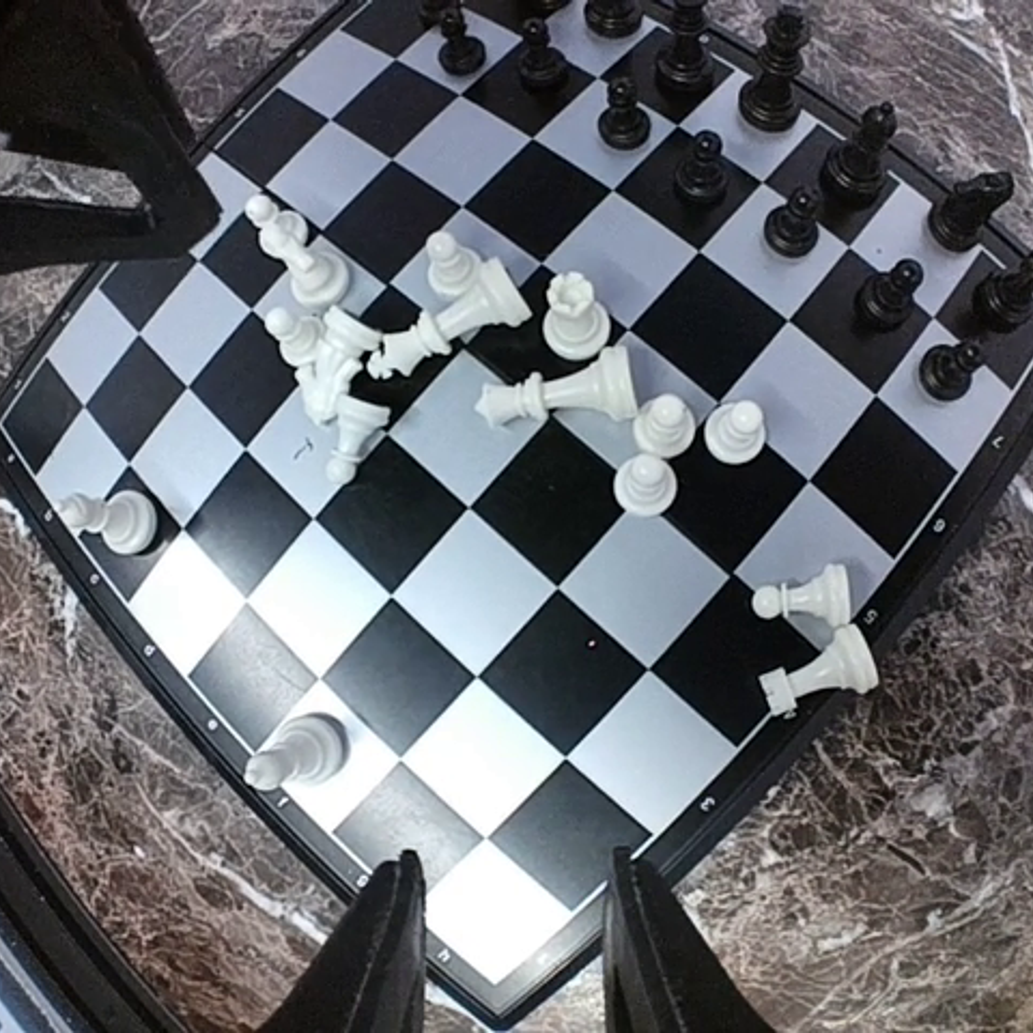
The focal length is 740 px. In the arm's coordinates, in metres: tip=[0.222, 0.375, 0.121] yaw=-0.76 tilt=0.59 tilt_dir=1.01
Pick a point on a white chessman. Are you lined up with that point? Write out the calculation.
White chessman: pixel (844, 666)
Where the gripper would land: (561, 764)
Offset right in the picture ≈ 0.070 m
Offset up in the picture ≈ 0.025 m
Picture right, in the arm's axes = (cos(yaw), sin(yaw)) = (cos(-0.76), sin(-0.76)) = (0.725, -0.689)
Picture up, in the arm's axes = (-sin(yaw), cos(yaw)) = (0.689, 0.725)
Move = offset right * picture right + offset up * picture up = 0.070 * (0.725, -0.689) + 0.025 * (0.689, 0.725) = (0.068, -0.030) m
Target = tip + move = (0.222, 0.375) + (0.068, -0.030) = (0.290, 0.345) m
Length of the move = sqrt(0.068^2 + (-0.030)^2) = 0.074 m
Lined up (within 0.02 m)? 0.074 >= 0.02, so no
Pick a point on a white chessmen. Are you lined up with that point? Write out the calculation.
White chessmen: pixel (128, 521)
Where the gripper would land: (561, 764)
Offset right in the picture ≈ -0.128 m
Offset up in the picture ≈ 0.065 m
Picture right, in the arm's axes = (cos(yaw), sin(yaw)) = (cos(-0.76), sin(-0.76)) = (0.725, -0.689)
Picture up, in the arm's axes = (-sin(yaw), cos(yaw)) = (0.689, 0.725)
Move = offset right * picture right + offset up * picture up = -0.128 * (0.725, -0.689) + 0.065 * (0.689, 0.725) = (-0.048, 0.135) m
Target = tip + move = (0.222, 0.375) + (-0.048, 0.135) = (0.174, 0.510) m
Length of the move = sqrt((-0.048)^2 + 0.135^2) = 0.143 m
Lined up (within 0.02 m)? 0.143 >= 0.02, so no
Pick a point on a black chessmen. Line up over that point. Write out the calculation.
Black chessmen: pixel (855, 166)
Where the gripper would land: (561, 764)
Offset right in the picture ≈ 0.089 m
Offset up in the picture ≈ 0.162 m
Picture right, in the arm's axes = (cos(yaw), sin(yaw)) = (cos(-0.76), sin(-0.76)) = (0.725, -0.689)
Picture up, in the arm's axes = (-sin(yaw), cos(yaw)) = (0.689, 0.725)
Move = offset right * picture right + offset up * picture up = 0.089 * (0.725, -0.689) + 0.162 * (0.689, 0.725) = (0.176, 0.056) m
Target = tip + move = (0.222, 0.375) + (0.176, 0.056) = (0.398, 0.431) m
Length of the move = sqrt(0.176^2 + 0.056^2) = 0.185 m
Lined up before moving (within 0.02 m)? 0.185 >= 0.02, so no
